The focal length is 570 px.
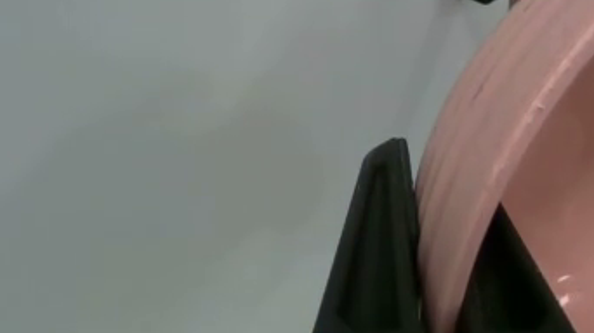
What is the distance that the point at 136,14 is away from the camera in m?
0.164

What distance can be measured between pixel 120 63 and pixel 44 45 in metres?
0.020

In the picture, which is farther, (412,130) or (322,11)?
(412,130)

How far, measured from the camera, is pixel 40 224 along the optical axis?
180 millimetres

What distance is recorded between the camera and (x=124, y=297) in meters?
0.214

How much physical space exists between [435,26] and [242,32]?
9.0cm

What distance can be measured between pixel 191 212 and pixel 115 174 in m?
0.034

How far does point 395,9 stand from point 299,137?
0.200 ft

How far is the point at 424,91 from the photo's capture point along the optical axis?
0.253m

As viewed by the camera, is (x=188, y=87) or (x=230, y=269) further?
(x=230, y=269)

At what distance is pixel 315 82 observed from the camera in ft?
0.697

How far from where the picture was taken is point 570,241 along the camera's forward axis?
0.149 metres

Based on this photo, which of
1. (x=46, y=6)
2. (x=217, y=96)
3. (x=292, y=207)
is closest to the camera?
(x=46, y=6)

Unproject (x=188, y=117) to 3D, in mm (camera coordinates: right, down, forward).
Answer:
(-33, -15, 189)

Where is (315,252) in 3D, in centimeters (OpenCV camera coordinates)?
(0.9, 4.1, 26.7)

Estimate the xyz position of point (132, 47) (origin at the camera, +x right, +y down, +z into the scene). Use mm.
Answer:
(-44, -32, 168)

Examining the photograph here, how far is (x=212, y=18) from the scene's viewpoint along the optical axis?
177 millimetres

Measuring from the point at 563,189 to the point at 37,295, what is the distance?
16.3 centimetres

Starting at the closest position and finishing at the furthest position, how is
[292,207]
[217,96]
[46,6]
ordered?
[46,6]
[217,96]
[292,207]

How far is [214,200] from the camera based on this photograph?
0.703ft

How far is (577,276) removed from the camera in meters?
0.152

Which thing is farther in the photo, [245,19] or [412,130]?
[412,130]

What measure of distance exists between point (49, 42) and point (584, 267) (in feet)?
0.509
